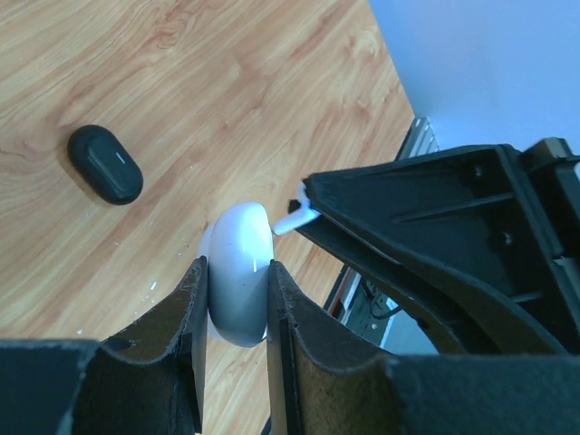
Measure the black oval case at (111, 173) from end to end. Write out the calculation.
True size ≈ 6.5 cm
Opposite edges: (78, 130), (132, 199)
Size in pixels = √((132 − 78)² + (199 − 130)²) = 88 px
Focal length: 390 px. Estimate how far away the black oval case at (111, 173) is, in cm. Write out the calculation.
Depth = focal length × true size / size in pixels = 390 × 6.5 / 88 = 28.8 cm
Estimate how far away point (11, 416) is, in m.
0.030
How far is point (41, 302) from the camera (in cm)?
27.8
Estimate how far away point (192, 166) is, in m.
0.375
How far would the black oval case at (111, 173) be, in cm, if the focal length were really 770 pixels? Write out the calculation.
Depth = focal length × true size / size in pixels = 770 × 6.5 / 88 = 56.9 cm
